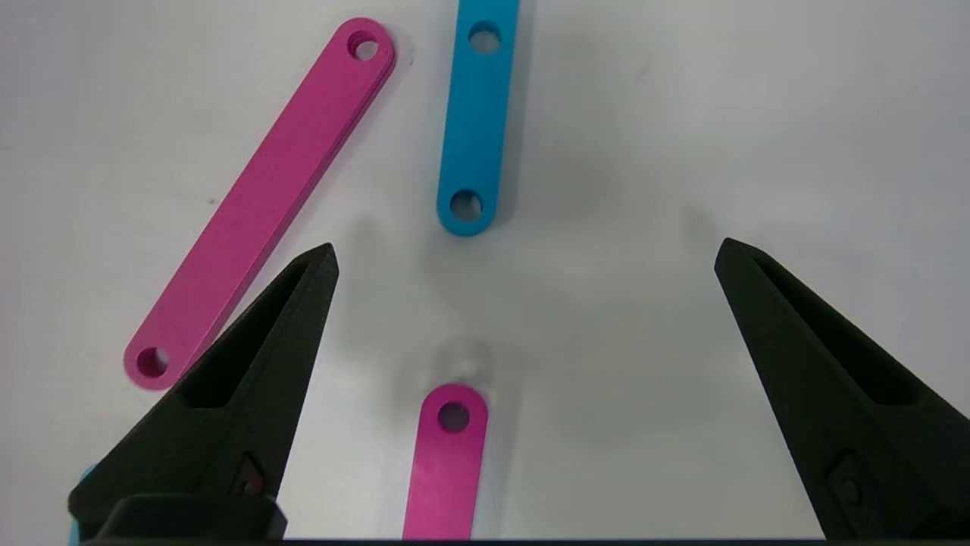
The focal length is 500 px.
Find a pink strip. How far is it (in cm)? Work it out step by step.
Location: (345, 80)
Edges: (232, 187), (288, 224)
Span in pixels = sqrt((288 - 232)**2 + (224 - 187)**2) = 67 px
Real span ~ 1.9 cm
Distance = focal length * real span / span in pixels = 500 * 1.9 / 67 = 14.2 cm
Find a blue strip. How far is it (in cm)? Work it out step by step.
Location: (470, 179)
Edges: (446, 113), (506, 119)
Span in pixels = sqrt((506 - 446)**2 + (119 - 113)**2) = 60 px
Real span ~ 1.8 cm
Distance = focal length * real span / span in pixels = 500 * 1.8 / 60 = 15.0 cm
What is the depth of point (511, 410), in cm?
15.4
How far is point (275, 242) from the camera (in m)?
0.15
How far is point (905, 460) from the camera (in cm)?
6.7
